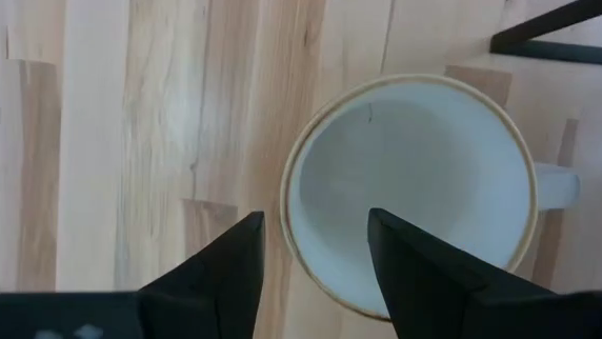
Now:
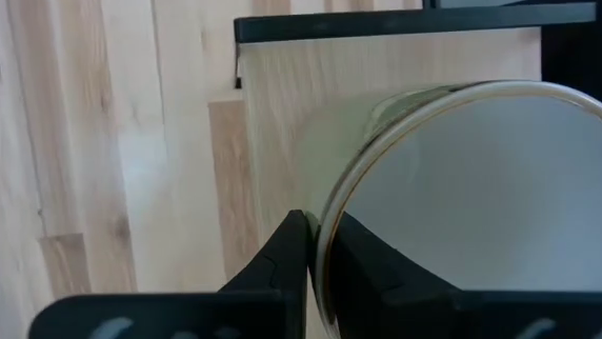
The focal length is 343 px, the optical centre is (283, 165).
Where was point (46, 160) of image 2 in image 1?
[217, 100]
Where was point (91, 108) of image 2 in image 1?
[288, 42]
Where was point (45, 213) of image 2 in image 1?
[199, 169]
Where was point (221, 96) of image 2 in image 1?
[465, 60]
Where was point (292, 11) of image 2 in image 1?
out of view
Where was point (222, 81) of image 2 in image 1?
[474, 40]
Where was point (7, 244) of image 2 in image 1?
[147, 198]
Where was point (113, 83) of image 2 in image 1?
[325, 13]
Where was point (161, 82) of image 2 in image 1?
[390, 24]
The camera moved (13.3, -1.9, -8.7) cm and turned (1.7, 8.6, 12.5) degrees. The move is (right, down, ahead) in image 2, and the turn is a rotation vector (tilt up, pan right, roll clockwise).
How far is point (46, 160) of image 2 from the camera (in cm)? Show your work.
Same point in image 1: (217, 100)
Lens distortion: small
Corrected for the turn = (217, 100) rotated by (-1.7, -8.6, -12.5) degrees = (150, 130)
Disparity in x = 150 − 46 = 104 px
Pixels from centre = 150 − 283 = -133 px
Depth = (focal length × move right − pixels from centre × move ahead) ÷ disparity = (343 × 13.3 − (-133) × (-8.7)) ÷ 104 = (4561.9 − 1157.1) ÷ 104 = 3404.8 ÷ 104 = 32.7 cm
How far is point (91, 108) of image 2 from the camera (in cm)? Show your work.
Same point in image 1: (288, 42)
Lens distortion: small
Corrected for the turn = (288, 42) rotated by (-1.7, -8.6, -12.5) degrees = (211, 59)
Disparity in x = 211 − 91 = 120 px
Pixels from centre = 211 − 283 = -72 px
Depth = (focal length × move right − pixels from centre × move ahead) ÷ disparity = (343 × 13.3 − (-72) × (-8.7)) ÷ 120 = (4561.9 − 626.4) ÷ 120 = 3935.5 ÷ 120 = 32.8 cm
